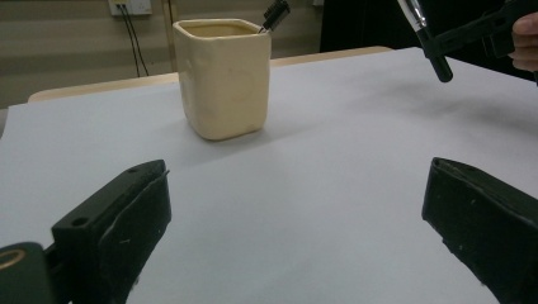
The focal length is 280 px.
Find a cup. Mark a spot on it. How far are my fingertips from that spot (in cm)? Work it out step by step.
Where the fingertips would meet: pixel (294, 167), depth ~ 11.2 cm
Cup: pixel (225, 76), depth ~ 25.4 cm
Forward = object depth - fingertip depth = 25.4 - 11.2 = 14.2 cm
Right of the fingertips ~ -5.1 cm
Down from the fingertips ~ -7.6 cm
Straight-line distance = sqrt(forward**2 + right**2 + down**2) = sqrt(14.2**2 + (-5.1)**2 + (-7.6)**2) = 16.9 cm
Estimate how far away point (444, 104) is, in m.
0.413
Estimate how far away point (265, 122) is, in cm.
34.0
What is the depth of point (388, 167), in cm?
27.8
